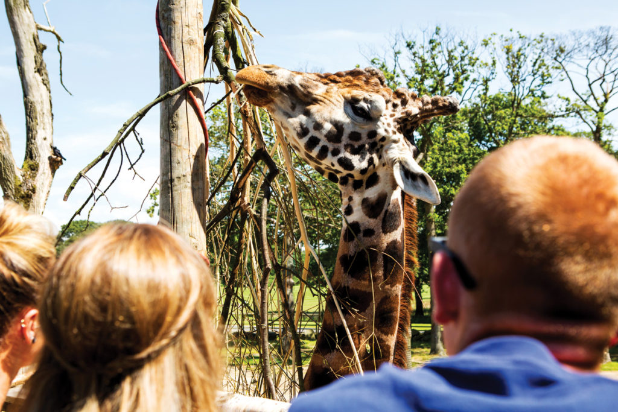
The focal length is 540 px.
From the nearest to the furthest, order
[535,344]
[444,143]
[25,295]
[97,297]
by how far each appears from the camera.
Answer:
[535,344] → [97,297] → [25,295] → [444,143]

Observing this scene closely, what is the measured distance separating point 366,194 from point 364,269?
417 millimetres

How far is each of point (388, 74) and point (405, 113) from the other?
664 inches

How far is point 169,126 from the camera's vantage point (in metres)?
2.32

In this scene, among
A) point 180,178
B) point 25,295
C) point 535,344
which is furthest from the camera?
point 180,178

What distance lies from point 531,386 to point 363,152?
86.4 inches

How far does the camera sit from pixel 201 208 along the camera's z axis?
2.36 metres

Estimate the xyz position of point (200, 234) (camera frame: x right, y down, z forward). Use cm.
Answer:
(-47, 13, 234)

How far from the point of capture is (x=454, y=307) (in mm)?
1052

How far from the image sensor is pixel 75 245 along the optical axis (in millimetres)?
1146

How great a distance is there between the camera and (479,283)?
0.98 meters

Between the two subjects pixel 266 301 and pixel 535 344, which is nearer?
pixel 535 344

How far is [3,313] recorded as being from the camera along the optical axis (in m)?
1.51

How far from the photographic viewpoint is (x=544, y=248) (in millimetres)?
906

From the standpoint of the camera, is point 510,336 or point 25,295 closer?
point 510,336

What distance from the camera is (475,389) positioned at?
0.88m

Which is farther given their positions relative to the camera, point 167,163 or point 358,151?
point 358,151

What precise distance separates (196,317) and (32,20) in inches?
123

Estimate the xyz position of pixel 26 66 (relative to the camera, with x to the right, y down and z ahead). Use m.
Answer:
(-1.77, -0.88, 3.38)

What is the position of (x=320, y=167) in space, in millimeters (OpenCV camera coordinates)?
(68, -219, 3105)

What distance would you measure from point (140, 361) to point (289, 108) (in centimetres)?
211

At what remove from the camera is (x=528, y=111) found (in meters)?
21.9

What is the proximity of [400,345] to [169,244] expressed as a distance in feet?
6.79
